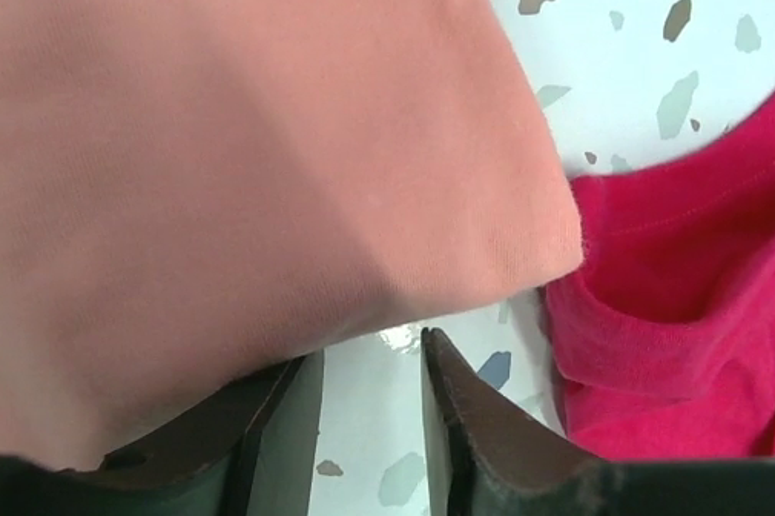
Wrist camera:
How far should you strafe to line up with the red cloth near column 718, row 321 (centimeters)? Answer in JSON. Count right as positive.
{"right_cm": 8.8}
